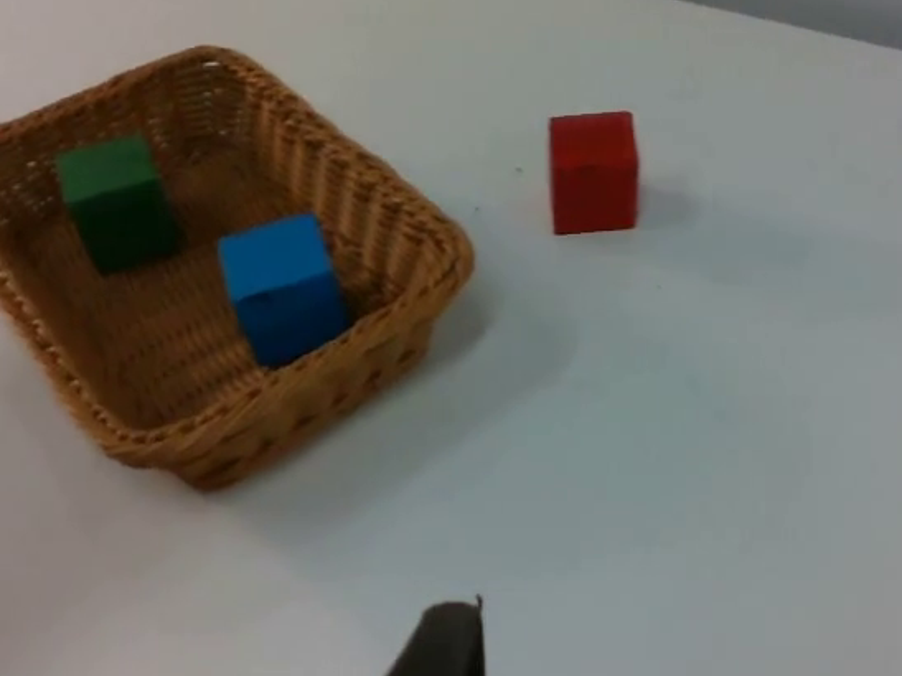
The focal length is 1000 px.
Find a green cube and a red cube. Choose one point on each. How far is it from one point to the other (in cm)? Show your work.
Green cube: pixel (116, 200), depth ≈ 54.7 cm
Red cube: pixel (591, 145), depth ≈ 56.3 cm
Offset in the image plane ≈ 26.0 cm
Depth offset = 56.3 − 54.7 = 1.6 cm
Total distance = √(offset in the image plane² + depth offset²) = √(26.0² + 1.6²) = 26.0 cm
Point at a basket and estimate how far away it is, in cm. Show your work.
Location: (144, 353)
Opposite edges: (36, 358), (362, 148)
Size in the image = √((362 − 36)² + (358 − 148)²) = 388 px
Physical size ≈ 19.8 cm
Distance from the camera = focal length × physical size ÷ size in the image = 1000 × 19.8 ÷ 388 = 51.0 cm
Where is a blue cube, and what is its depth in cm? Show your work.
Location: (284, 291)
Opposite edges: (234, 307), (333, 275)
Size in the image = √((333 − 234)² + (307 − 275)²) = 104 px
Physical size ≈ 4.9 cm
Distance from the camera = focal length × physical size ÷ size in the image = 1000 × 4.9 ÷ 104 = 47.1 cm
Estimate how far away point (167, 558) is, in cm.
45.9
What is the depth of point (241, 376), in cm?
51.9
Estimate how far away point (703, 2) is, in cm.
78.6
